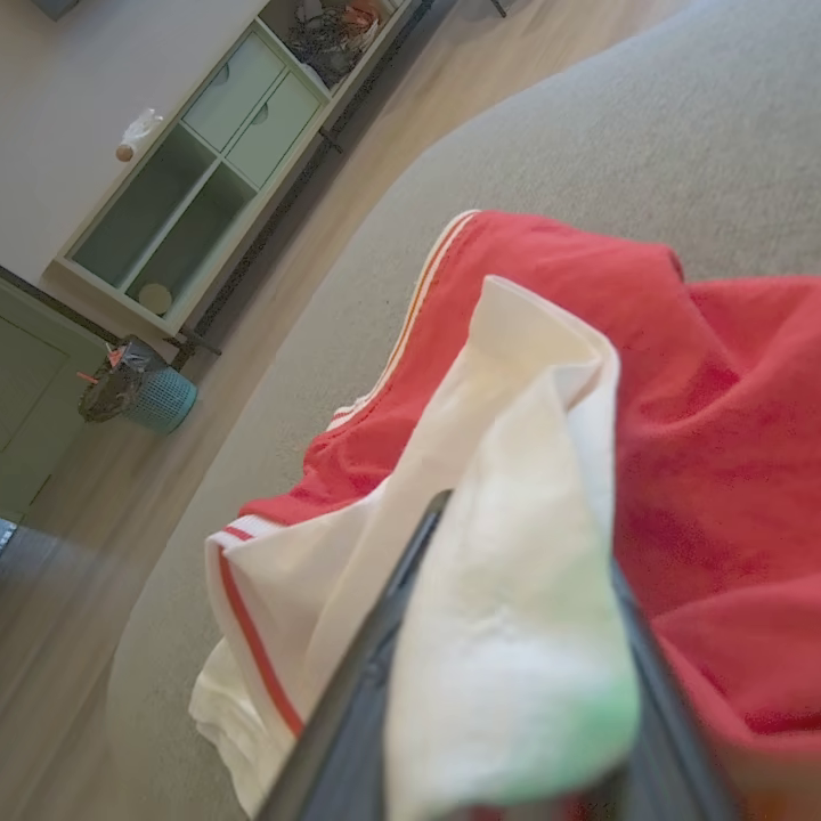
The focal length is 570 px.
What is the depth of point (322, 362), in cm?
31.7
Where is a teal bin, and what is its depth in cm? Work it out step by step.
Location: (162, 403)
Opposite edges: (146, 426), (180, 374)
Size in pixels = √((180 - 146)² + (426 - 374)²) = 62 px
Real size ≈ 19.2 cm
Distance from the camera = focal length × real size / size in pixels = 570 × 19.2 / 62 = 176.5 cm
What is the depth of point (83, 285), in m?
1.698
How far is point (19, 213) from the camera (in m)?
1.739
